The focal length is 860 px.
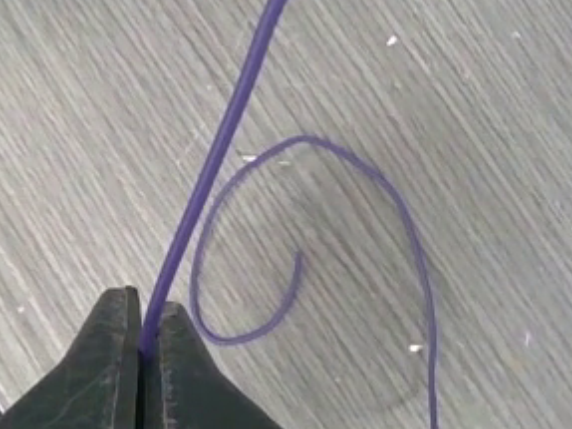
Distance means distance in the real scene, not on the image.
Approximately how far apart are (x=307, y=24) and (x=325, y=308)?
89 mm

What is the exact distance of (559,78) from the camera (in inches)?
10.77

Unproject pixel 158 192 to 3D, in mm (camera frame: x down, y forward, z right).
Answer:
(-7, 278, -42)

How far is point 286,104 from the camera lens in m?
0.28

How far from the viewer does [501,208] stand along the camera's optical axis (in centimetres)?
27.5

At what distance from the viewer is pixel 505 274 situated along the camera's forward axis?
275 millimetres

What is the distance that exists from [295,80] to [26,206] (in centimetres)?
9.7

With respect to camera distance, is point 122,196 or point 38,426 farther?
point 122,196

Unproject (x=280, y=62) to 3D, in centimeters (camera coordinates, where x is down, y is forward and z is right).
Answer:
(-4.8, 27.6, -0.3)

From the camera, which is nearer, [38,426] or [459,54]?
[38,426]

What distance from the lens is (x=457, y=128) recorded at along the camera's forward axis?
275 millimetres

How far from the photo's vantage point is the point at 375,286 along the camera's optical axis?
0.28 m

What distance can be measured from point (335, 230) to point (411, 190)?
26 mm

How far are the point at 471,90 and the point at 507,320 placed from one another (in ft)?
0.23

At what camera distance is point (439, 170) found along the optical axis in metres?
0.28

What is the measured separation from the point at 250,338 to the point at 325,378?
2.7 centimetres

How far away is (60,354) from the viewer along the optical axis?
0.28 m

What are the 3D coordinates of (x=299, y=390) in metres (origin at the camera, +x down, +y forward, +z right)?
(0.056, 0.277, 0.004)

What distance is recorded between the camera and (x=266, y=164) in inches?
10.88

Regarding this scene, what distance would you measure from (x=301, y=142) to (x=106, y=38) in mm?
72
